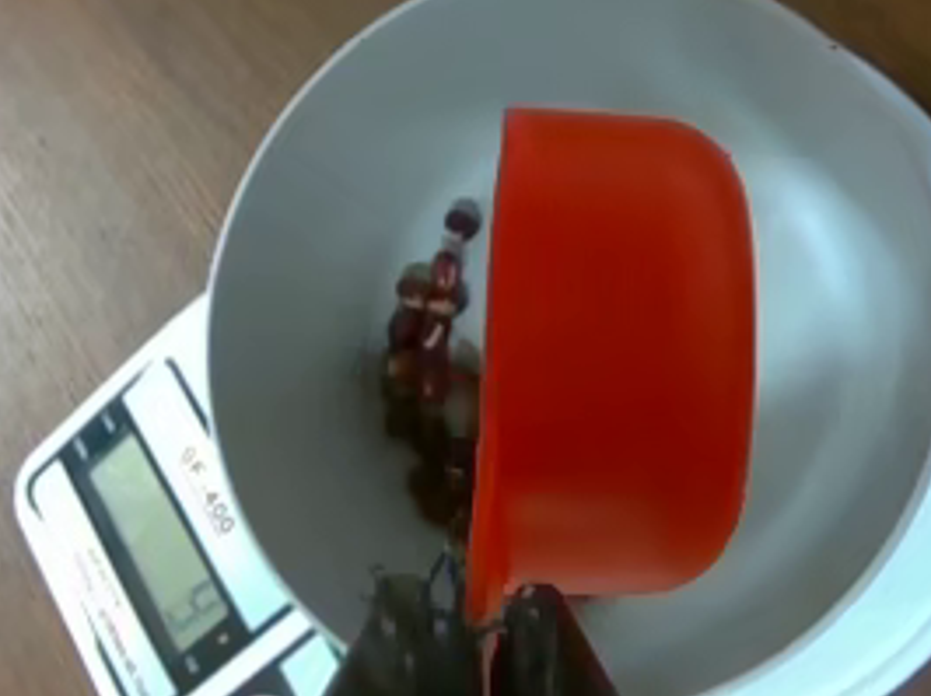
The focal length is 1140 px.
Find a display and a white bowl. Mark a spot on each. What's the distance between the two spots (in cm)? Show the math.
Display: pixel (138, 505), depth ≈ 26.7 cm
White bowl: pixel (596, 33), depth ≈ 20.0 cm
Offset across the image ≈ 14.2 cm
Depth offset = 26.7 - 20.0 = 6.7 cm
Distance = √(offset across the image² + depth offset²) = √(14.2² + 6.7²) = 15.7 cm
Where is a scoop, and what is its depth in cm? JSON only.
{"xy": [621, 274], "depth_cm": 13.1}
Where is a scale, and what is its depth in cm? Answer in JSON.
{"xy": [208, 659], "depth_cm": 25.2}
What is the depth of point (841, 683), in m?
0.20
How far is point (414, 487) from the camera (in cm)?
21.1
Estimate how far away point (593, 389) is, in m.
0.13
